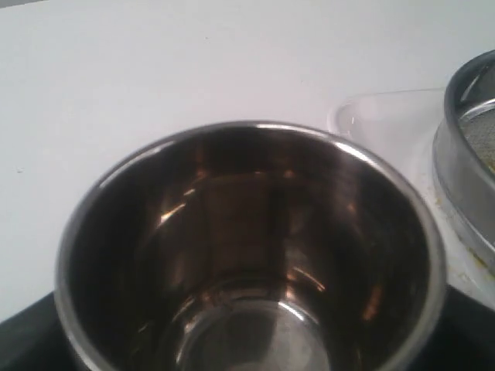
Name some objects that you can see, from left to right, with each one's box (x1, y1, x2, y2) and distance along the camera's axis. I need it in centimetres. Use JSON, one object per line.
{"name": "clear plastic tray", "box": [327, 89, 495, 310], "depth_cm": 26.8}
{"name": "round metal sieve", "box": [433, 51, 495, 273], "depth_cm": 18.8}

